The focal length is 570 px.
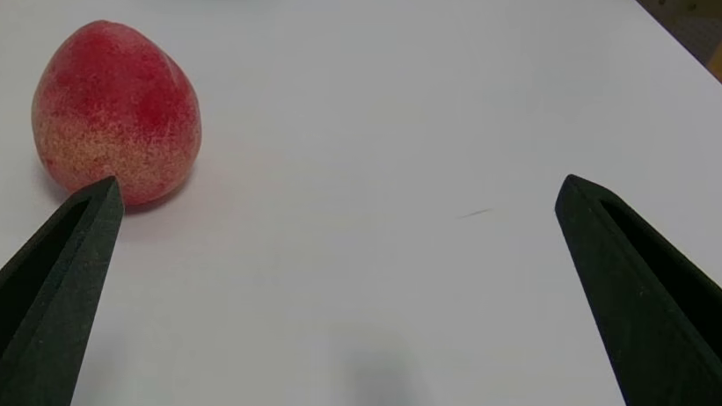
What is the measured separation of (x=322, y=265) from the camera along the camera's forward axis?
245 millimetres

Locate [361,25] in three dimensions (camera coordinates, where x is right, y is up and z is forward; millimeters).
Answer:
(-1, 132, 431)

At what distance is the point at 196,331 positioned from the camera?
21.0 centimetres

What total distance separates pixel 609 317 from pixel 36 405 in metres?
0.092

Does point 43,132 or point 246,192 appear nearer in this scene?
point 43,132

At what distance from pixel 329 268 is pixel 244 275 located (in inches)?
1.42

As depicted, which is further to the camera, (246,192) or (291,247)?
(246,192)

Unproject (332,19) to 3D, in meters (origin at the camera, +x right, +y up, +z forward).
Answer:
(-0.022, 0.137, 0.431)

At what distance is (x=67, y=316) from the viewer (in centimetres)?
8.5

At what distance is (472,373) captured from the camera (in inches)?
8.52

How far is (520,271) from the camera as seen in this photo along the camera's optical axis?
0.260 metres

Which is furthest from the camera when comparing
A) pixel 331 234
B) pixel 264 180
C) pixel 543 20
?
pixel 543 20

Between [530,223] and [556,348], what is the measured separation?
7.2 cm

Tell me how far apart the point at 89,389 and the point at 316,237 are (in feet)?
0.373

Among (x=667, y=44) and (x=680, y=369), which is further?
(x=667, y=44)

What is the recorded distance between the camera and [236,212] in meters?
0.262

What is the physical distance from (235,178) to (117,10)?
0.214m

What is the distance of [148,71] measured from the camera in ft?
0.717

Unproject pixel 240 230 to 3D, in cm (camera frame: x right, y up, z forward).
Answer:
(-5.5, -1.3, 25.4)

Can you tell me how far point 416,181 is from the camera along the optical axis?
0.298 m

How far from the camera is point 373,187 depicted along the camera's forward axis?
290mm

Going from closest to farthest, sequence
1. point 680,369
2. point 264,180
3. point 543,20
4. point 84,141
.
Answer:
point 680,369 < point 84,141 < point 264,180 < point 543,20

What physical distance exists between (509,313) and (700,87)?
27.6 cm
